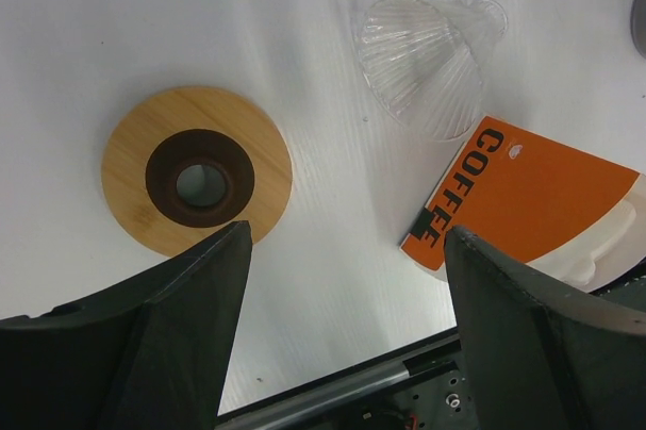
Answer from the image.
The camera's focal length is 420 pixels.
**Could you tell me how far to the left or right the orange filter box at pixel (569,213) is from the fingers, in mm? A rough figure will do.**
128 right

**What's the forward offset of the orange filter box from the fingertips along the tool axis, in mm? A rough figure will do.**
58

